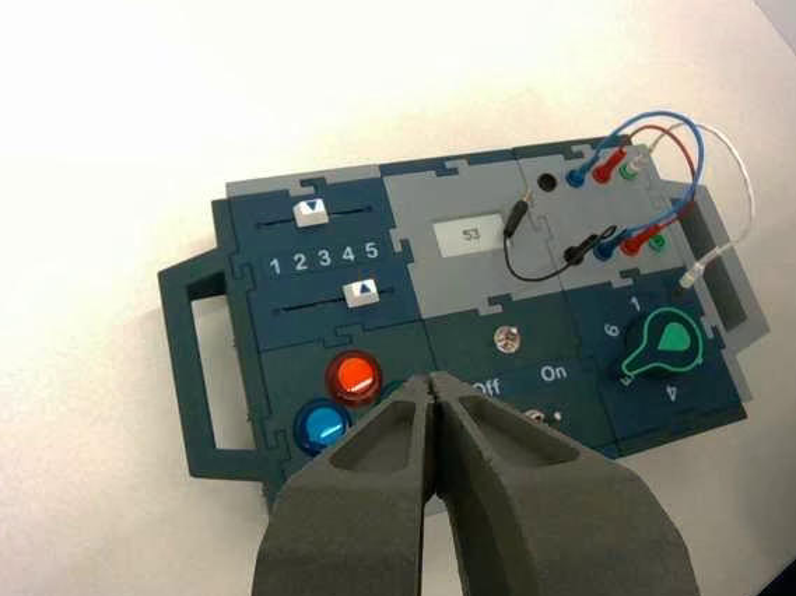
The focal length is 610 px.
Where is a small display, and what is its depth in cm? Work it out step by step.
Pixel: (470, 237)
Endpoints: (437, 240), (501, 230)
Apparent size = √((501 - 437)² + (240 - 230)²) = 65 px
Actual size ≈ 4.5 cm
Distance = focal length × actual size / apparent size = 610 × 4.5 / 65 = 42.2 cm
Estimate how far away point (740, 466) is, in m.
0.48
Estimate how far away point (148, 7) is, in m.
0.51
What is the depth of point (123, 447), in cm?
39.3
